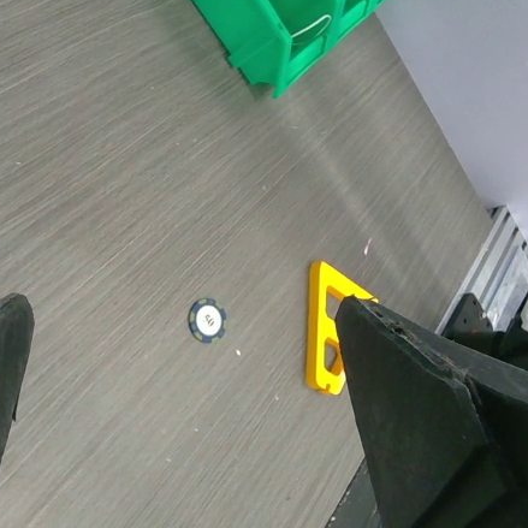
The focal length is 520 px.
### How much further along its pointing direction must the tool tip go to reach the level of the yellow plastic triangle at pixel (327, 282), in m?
Roughly 0.238 m.

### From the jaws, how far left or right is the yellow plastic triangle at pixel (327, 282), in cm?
Estimate: 13.7 cm right.

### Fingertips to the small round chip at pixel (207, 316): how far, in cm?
About 32.6 cm straight-line.

